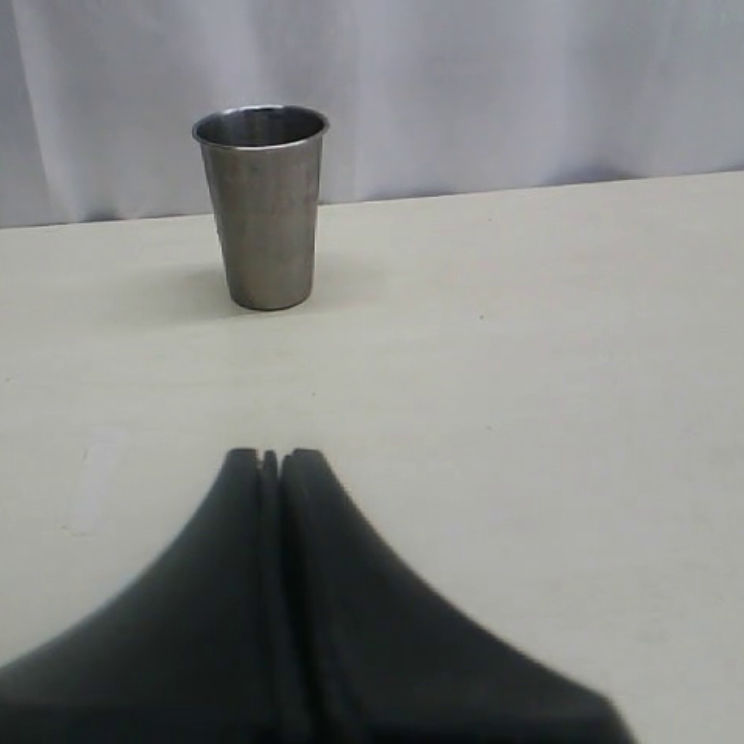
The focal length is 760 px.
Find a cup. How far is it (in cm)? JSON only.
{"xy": [261, 203], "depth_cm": 47.7}
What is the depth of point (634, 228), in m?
0.610
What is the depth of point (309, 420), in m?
0.421
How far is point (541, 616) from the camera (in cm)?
30.9
